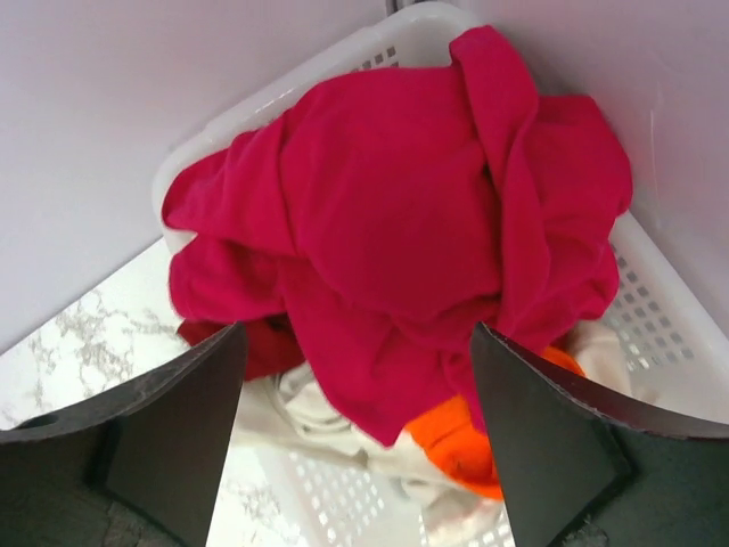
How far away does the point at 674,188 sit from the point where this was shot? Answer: The point at 674,188 appears at a camera distance of 9.1 in.
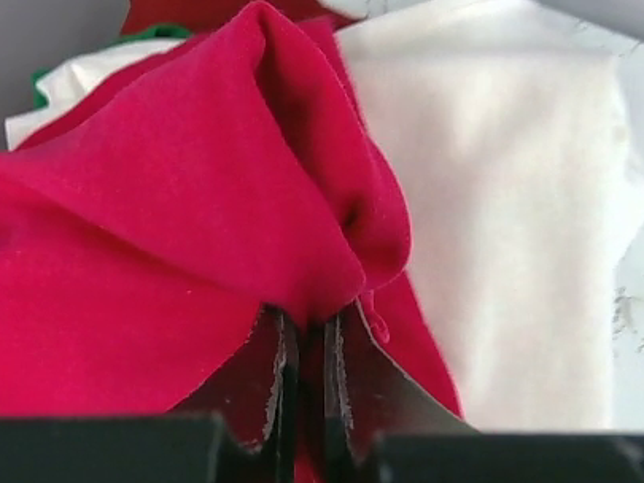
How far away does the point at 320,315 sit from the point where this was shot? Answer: The point at 320,315 appears at a camera distance of 4.9 in.
